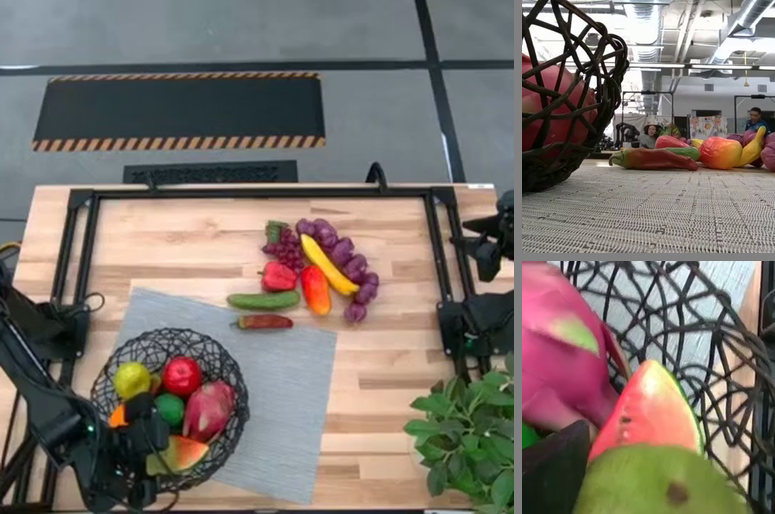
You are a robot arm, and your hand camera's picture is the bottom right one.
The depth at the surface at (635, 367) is 24 centimeters.
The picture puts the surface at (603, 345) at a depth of 17 centimeters.
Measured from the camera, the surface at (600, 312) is 26 centimeters away.
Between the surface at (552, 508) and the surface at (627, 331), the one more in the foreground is the surface at (552, 508).
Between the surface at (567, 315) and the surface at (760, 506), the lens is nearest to the surface at (567, 315).
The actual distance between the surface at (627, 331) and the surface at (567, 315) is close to 11 centimeters.
